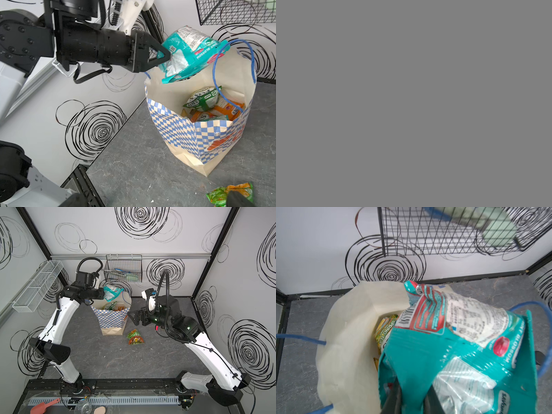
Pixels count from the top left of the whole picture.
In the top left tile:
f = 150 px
1. Left/right offset of the paper bag at x=189, y=137 with respect to the end effector? No need to be exact.
Should be 8 centimetres to the right.
2. How far left/right, up/down and in/out from the fingertips is the teal snack pkt at x=192, y=50? No need to be exact.
Roughly 7 centimetres to the right, 6 centimetres up and 25 centimetres forward.
